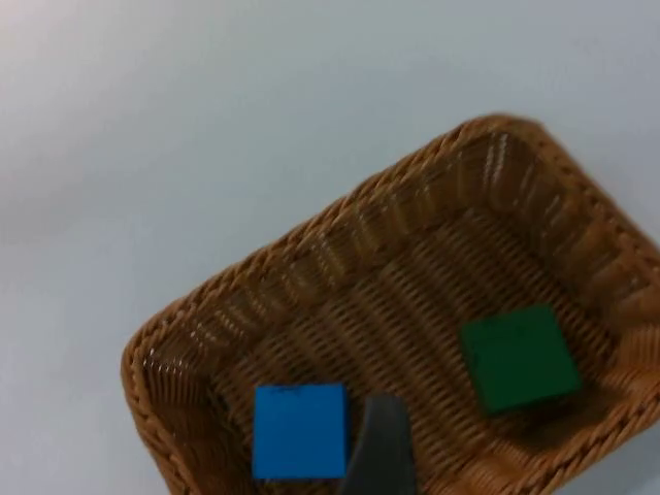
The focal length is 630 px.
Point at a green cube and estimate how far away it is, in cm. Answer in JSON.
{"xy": [517, 356], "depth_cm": 34.1}
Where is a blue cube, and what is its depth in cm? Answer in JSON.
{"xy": [301, 431], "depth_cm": 34.2}
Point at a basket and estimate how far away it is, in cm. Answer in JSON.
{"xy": [309, 242], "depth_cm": 37.5}
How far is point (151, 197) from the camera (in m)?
0.47
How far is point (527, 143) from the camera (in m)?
0.38
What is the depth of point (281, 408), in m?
0.35
